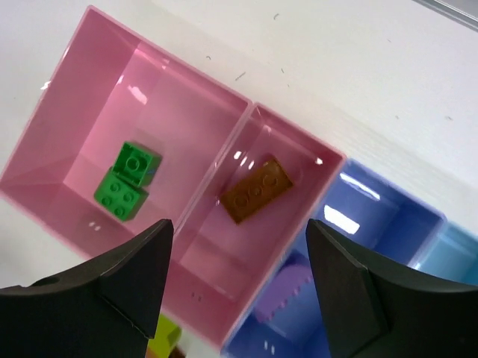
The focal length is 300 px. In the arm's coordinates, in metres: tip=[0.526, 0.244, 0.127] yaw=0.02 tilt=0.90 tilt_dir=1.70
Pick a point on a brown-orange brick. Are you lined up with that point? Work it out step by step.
Brown-orange brick: pixel (258, 190)
Going straight down, the gripper lands at: (259, 211)
Offset right in the picture ≈ -0.001 m
Offset up in the picture ≈ 0.019 m
Picture right, in the arm's axes = (cos(yaw), sin(yaw)) = (cos(0.02), sin(0.02)) = (1.000, 0.020)
Picture up, in the arm's axes = (-sin(yaw), cos(yaw)) = (-0.020, 1.000)
Move = offset right × picture right + offset up × picture up = -0.001 × (1.000, 0.020) + 0.019 × (-0.020, 1.000) = (-0.001, 0.019) m
Target = tip + move = (0.526, 0.244) + (-0.001, 0.019) = (0.525, 0.263) m
Distance to move = √((-0.001)² + 0.019²) = 0.019 m
Lined up (within 0.02 m)? 0.019 < 0.02, so yes
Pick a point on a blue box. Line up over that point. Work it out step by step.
Blue box: pixel (388, 216)
Going straight down, the gripper lands at: (259, 211)
Offset right in the picture ≈ 0.114 m
Offset up in the picture ≈ -0.005 m
Picture right, in the arm's axes = (cos(yaw), sin(yaw)) = (cos(0.02), sin(0.02)) = (1.000, 0.020)
Picture up, in the arm's axes = (-sin(yaw), cos(yaw)) = (-0.020, 1.000)
Move = offset right × picture right + offset up × picture up = 0.114 × (1.000, 0.020) + (-0.005) × (-0.020, 1.000) = (0.114, -0.003) m
Target = tip + move = (0.526, 0.244) + (0.114, -0.003) = (0.640, 0.241) m
Distance to move = √(0.114² + (-0.003)²) = 0.114 m
Lined up to begin with (within 0.02 m)? 0.114 ≥ 0.02, so no
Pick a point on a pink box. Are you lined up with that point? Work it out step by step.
Pink box: pixel (68, 127)
Going straight down, the gripper lands at: (259, 211)
Offset right in the picture ≈ -0.172 m
Offset up in the picture ≈ 0.079 m
Picture right, in the arm's axes = (cos(yaw), sin(yaw)) = (cos(0.02), sin(0.02)) = (1.000, 0.020)
Picture up, in the arm's axes = (-sin(yaw), cos(yaw)) = (-0.020, 1.000)
Move = offset right × picture right + offset up × picture up = -0.172 × (1.000, 0.020) + 0.079 × (-0.020, 1.000) = (-0.174, 0.076) m
Target = tip + move = (0.526, 0.244) + (-0.174, 0.076) = (0.352, 0.320) m
Distance to move = √((-0.174)² + 0.076²) = 0.190 m
Lined up (within 0.02 m)? 0.190 ≥ 0.02, so no
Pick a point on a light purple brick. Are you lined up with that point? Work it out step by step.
Light purple brick: pixel (279, 291)
Going straight down, the gripper lands at: (259, 211)
Offset right in the picture ≈ 0.018 m
Offset up in the picture ≈ -0.065 m
Picture right, in the arm's axes = (cos(yaw), sin(yaw)) = (cos(0.02), sin(0.02)) = (1.000, 0.020)
Picture up, in the arm's axes = (-sin(yaw), cos(yaw)) = (-0.020, 1.000)
Move = offset right × picture right + offset up × picture up = 0.018 × (1.000, 0.020) + (-0.065) × (-0.020, 1.000) = (0.019, -0.065) m
Target = tip + move = (0.526, 0.244) + (0.019, -0.065) = (0.545, 0.179) m
Distance to move = √(0.019² + (-0.065)²) = 0.068 m
Lined up (within 0.02 m)? 0.068 ≥ 0.02, so no
